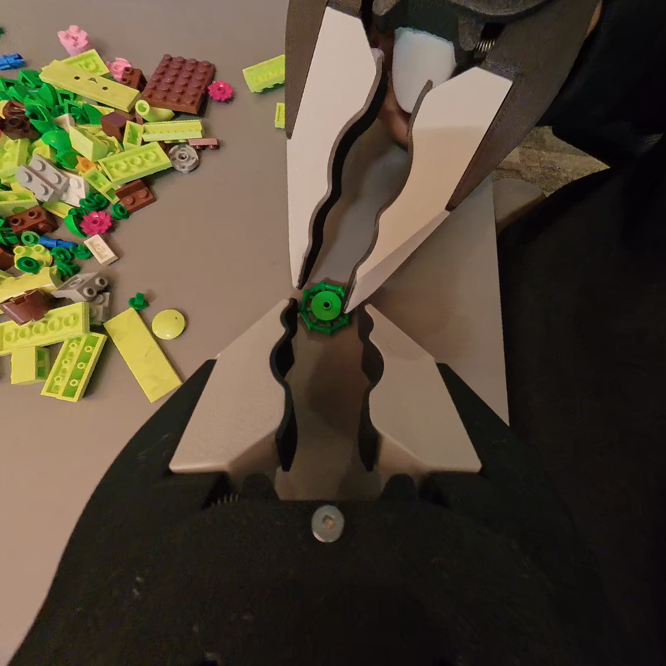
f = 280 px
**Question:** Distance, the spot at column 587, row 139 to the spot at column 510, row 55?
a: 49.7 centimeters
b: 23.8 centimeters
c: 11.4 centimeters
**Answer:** b

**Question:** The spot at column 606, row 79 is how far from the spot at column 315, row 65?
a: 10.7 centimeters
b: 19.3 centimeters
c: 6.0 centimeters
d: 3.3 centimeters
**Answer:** b

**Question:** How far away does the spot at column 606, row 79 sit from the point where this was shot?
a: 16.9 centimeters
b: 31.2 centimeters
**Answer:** a

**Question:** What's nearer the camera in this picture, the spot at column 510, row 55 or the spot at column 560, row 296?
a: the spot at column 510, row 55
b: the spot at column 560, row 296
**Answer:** a

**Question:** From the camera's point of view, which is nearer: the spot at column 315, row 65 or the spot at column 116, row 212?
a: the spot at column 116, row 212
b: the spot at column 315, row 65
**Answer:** b

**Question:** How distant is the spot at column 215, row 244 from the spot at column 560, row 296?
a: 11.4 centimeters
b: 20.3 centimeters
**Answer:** b

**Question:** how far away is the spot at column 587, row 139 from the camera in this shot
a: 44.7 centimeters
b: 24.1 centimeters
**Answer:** b

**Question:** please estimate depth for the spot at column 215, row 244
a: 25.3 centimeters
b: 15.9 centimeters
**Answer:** b

